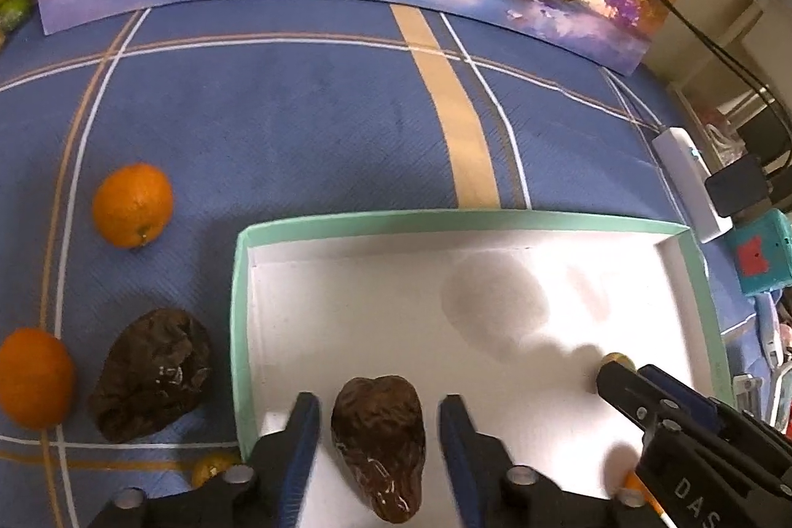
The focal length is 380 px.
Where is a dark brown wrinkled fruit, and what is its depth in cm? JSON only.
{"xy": [377, 418], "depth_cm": 10.9}
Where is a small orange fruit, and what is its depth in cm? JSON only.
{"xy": [131, 202], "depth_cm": 11.5}
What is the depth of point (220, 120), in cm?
16.0
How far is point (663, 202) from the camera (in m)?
0.245
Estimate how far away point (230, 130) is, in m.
0.159
